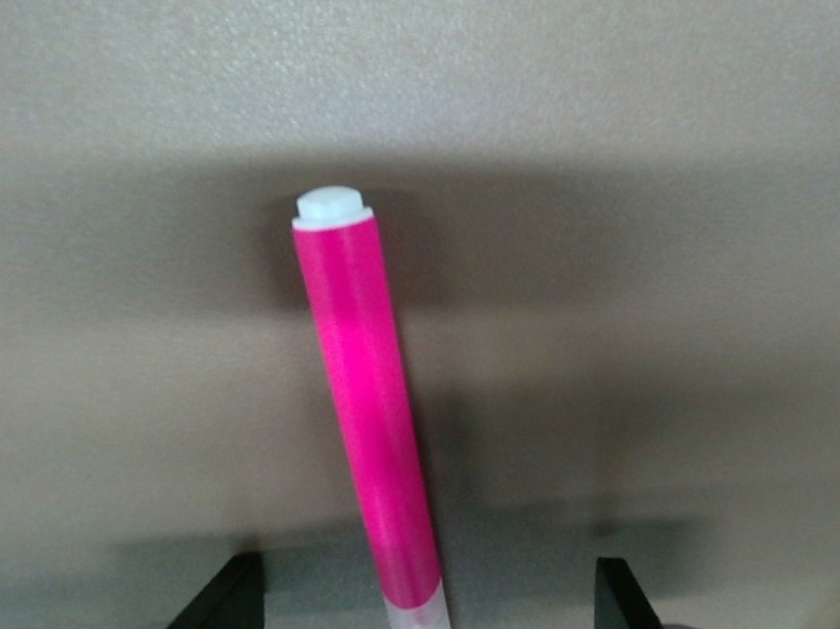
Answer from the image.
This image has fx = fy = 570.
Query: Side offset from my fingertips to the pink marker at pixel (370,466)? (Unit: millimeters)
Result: 10 mm left to line up with the pink marker at pixel (370,466).
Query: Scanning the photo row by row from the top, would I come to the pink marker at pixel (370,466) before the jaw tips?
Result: Yes.
